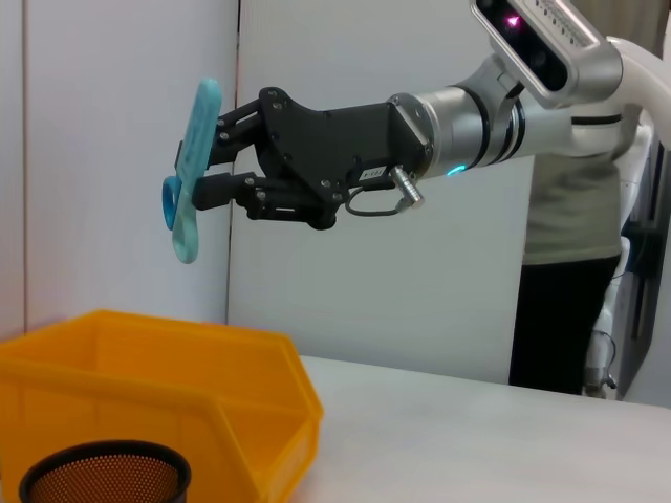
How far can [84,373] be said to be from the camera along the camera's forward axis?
0.424 m

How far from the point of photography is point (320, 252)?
2.876 feet

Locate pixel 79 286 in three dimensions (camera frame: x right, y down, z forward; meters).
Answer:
(-0.231, 0.030, 0.595)

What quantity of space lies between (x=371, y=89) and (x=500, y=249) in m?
0.263

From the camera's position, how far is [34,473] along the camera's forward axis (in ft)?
1.113

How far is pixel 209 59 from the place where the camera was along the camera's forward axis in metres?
0.784

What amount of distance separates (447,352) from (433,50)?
38.8cm

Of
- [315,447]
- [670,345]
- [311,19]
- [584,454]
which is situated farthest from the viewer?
[670,345]

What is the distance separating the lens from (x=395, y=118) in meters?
0.413

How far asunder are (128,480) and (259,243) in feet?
1.799

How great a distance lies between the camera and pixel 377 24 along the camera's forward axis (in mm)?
805

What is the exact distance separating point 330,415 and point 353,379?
109mm

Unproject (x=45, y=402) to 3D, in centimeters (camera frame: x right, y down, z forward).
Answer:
(-19.3, 10.1, 43.8)

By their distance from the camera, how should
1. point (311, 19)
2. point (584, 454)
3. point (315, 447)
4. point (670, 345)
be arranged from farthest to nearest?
point (670, 345), point (311, 19), point (584, 454), point (315, 447)

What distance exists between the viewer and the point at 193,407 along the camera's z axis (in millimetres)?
403

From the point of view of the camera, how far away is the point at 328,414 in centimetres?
67.5

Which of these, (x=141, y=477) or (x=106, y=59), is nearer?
(x=141, y=477)

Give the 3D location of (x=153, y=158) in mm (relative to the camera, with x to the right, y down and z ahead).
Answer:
(-190, -104, 694)

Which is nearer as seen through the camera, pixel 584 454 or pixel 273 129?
pixel 273 129

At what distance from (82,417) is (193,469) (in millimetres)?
86

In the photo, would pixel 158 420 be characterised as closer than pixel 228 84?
Yes

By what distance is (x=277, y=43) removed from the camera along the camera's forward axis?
2.768 ft

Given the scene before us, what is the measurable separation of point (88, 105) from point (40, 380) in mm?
260
